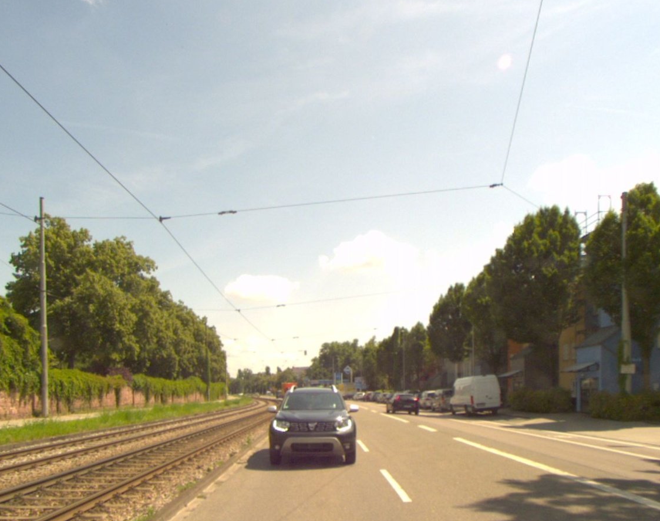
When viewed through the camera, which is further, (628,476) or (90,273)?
(90,273)

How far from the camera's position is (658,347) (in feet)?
92.9

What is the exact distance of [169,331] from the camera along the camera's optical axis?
57.4 m

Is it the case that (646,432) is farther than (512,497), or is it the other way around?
(646,432)

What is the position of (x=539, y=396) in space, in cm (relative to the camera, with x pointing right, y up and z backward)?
(1322, -857, -3294)

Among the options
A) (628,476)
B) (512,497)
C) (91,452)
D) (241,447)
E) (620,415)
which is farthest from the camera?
(620,415)

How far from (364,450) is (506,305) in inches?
948

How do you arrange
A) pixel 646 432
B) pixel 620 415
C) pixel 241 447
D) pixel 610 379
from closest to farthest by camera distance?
pixel 241 447
pixel 646 432
pixel 620 415
pixel 610 379

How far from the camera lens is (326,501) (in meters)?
7.38

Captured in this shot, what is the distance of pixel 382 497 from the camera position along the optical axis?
25.3 feet

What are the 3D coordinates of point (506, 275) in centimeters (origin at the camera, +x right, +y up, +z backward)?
(1155, -117, -3608)

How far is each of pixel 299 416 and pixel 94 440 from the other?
32.9 feet

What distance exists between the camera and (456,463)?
10.9 m

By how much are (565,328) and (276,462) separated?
28782 millimetres

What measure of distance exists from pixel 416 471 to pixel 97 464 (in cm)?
761

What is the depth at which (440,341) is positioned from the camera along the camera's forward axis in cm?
5595

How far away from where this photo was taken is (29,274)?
49.9 meters

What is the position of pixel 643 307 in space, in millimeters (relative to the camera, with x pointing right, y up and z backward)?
(17091, -2701, -29770)

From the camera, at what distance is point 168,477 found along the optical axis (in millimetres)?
9902

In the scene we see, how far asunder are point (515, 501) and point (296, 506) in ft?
10.3

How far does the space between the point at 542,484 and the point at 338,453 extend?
3.70 m

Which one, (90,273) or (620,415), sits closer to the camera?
(620,415)

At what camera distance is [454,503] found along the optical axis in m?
7.16
